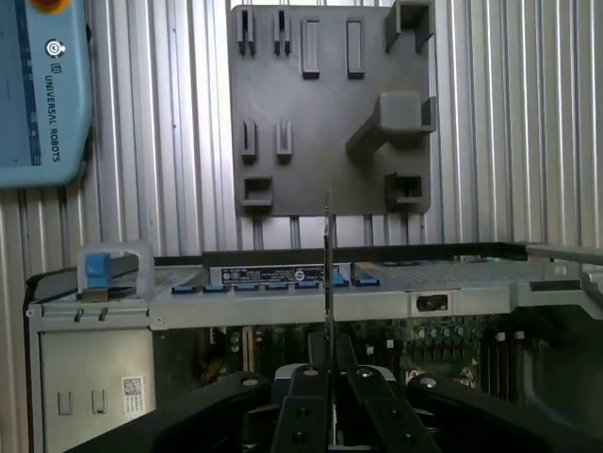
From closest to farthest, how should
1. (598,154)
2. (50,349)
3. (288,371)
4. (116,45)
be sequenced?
(288,371) < (50,349) < (116,45) < (598,154)

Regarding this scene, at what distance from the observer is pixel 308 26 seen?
0.376 metres

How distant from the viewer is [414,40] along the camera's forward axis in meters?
0.390

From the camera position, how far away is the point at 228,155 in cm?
38.9

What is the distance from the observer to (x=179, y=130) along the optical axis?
0.385 meters

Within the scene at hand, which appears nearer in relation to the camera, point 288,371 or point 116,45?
point 288,371

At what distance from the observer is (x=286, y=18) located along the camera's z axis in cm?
37.5

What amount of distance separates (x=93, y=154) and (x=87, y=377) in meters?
0.246

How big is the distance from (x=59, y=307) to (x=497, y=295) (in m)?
0.268

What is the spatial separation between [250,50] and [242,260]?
0.702 ft

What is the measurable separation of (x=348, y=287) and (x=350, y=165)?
0.179 metres

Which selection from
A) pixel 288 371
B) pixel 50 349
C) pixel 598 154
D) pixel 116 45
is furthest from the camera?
pixel 598 154

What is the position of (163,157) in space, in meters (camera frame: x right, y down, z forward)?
(-0.143, -0.077, 0.384)

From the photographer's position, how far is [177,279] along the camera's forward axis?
0.300 meters

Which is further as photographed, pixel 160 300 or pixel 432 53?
pixel 432 53

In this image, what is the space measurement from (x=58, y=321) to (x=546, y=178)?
47.3cm

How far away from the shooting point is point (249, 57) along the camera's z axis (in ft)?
1.249

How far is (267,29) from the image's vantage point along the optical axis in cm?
38.1

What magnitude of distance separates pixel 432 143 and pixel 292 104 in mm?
158

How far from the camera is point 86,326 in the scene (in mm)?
217

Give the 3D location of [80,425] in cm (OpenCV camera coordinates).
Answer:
(-13.3, 11.7, 22.2)

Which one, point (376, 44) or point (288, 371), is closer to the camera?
point (288, 371)

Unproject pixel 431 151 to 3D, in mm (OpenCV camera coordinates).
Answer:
(143, -86, 403)
